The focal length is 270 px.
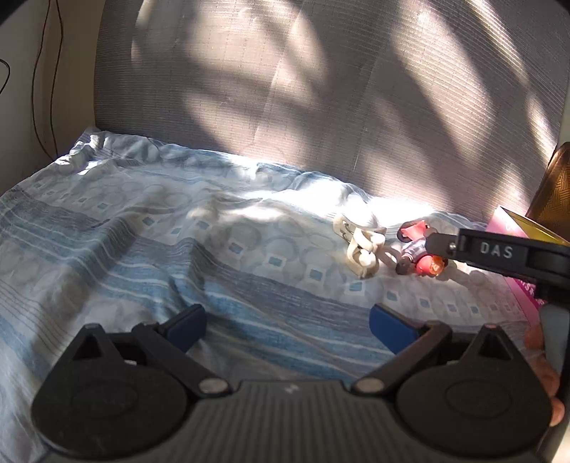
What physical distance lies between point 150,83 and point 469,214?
1.704 feet

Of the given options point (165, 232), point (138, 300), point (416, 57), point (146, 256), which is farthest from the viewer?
point (416, 57)

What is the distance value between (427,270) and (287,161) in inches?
8.85

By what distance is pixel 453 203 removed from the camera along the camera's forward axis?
0.353 metres

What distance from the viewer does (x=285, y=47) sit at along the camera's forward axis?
25.5 centimetres

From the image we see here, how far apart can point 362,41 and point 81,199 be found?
0.365m

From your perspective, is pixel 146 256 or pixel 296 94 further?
pixel 296 94

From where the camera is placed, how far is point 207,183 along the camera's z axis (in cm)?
28.4

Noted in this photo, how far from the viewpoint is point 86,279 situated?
13.8cm

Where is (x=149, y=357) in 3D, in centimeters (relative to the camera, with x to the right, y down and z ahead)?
(-4.6, 3.6, 7.2)

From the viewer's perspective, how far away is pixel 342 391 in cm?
5.9

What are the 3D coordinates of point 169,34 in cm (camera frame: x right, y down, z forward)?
(-16.0, -27.6, 23.7)

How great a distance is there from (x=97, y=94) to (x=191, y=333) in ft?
1.340

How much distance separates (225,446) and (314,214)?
10.33 inches

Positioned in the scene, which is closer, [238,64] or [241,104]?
[238,64]

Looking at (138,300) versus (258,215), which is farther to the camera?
(258,215)

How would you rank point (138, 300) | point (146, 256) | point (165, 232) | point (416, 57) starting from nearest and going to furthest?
point (138, 300), point (146, 256), point (165, 232), point (416, 57)

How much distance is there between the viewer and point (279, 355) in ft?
0.453

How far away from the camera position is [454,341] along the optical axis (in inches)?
3.18

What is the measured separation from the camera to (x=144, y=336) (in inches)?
3.04

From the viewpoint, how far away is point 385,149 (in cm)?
32.2

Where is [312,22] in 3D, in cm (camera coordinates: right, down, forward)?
(2.4, -26.4, 23.2)

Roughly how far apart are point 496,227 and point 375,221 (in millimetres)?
213
